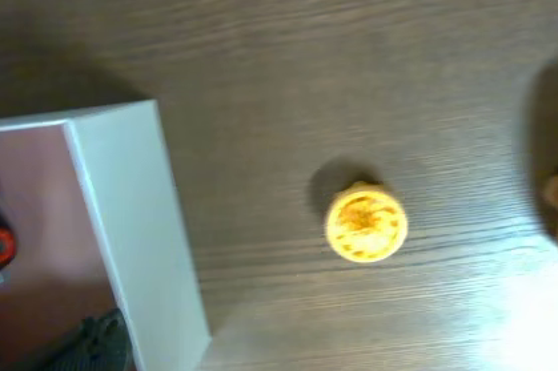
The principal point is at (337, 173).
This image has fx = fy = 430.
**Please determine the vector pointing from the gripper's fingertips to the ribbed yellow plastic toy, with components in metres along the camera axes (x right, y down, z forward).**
(0.019, -0.006, 0.189)

